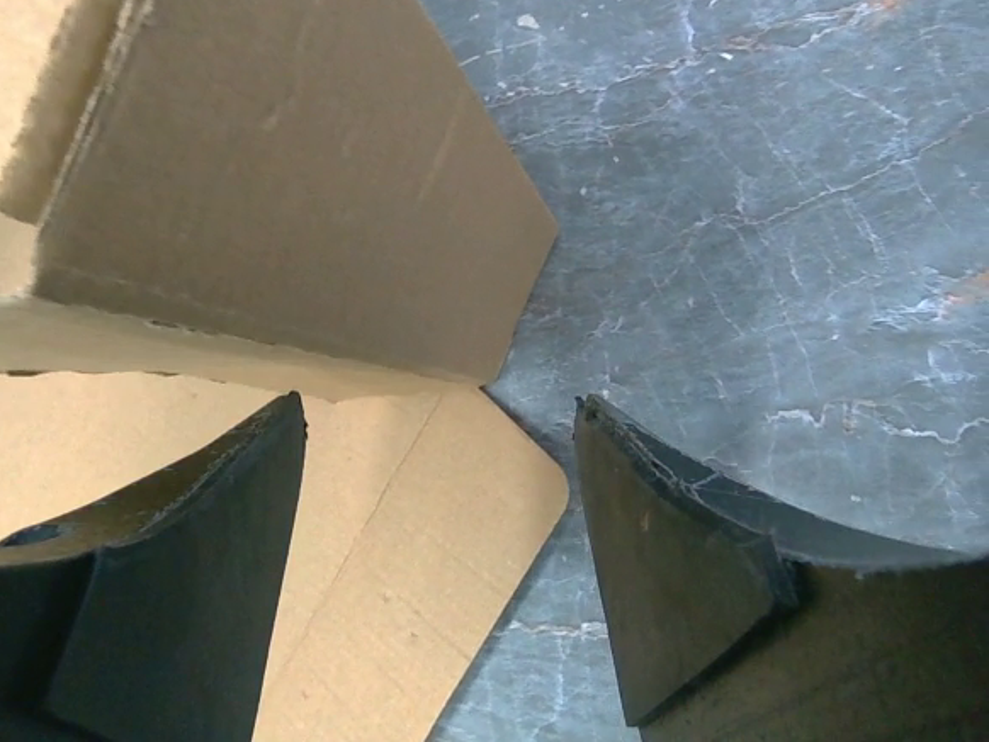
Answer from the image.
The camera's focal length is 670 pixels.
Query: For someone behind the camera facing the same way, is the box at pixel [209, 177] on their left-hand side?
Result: yes
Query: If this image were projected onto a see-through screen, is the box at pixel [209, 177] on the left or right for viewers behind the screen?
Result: right
